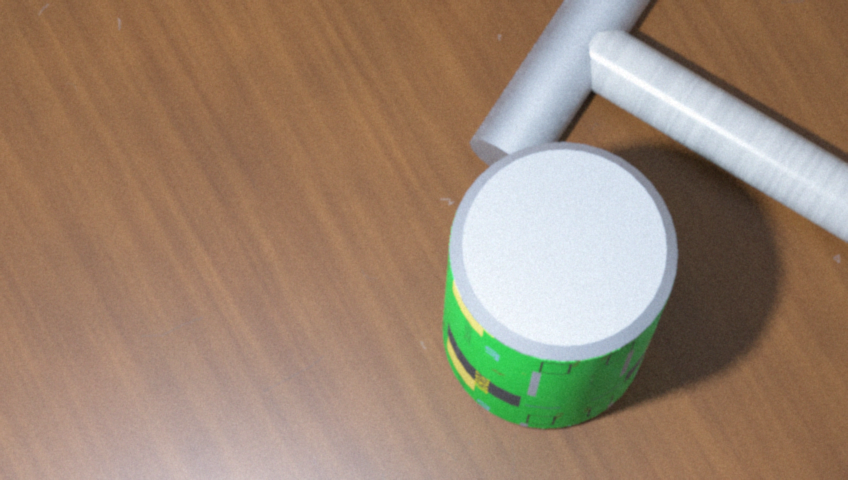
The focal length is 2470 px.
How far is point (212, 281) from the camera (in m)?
0.905
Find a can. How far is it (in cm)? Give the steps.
Position in the image: (555, 283)
Endpoints: (447, 273), (667, 298)
Size in the image = sqrt((667 - 447)**2 + (298 - 273)**2) = 221 px
Physical size ~ 7.1 cm
Distance from the camera = focal length * physical size / size in the image = 2470 * 7.1 / 221 = 79.4 cm
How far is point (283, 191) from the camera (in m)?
0.915
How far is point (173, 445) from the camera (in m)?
0.887
